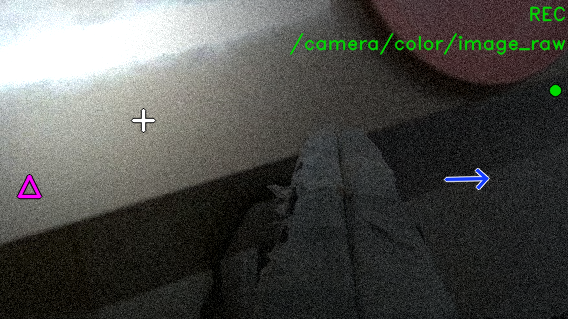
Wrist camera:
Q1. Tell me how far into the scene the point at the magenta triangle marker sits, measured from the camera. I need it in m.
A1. That's 0.244 m.

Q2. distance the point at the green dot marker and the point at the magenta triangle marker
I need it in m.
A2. About 1.613 m apart.

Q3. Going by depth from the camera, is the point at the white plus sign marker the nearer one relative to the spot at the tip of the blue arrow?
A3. Yes.

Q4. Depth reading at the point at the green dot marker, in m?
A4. Around 1.412 m.

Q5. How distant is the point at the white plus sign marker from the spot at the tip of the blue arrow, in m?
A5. Around 1.337 m, point to point.

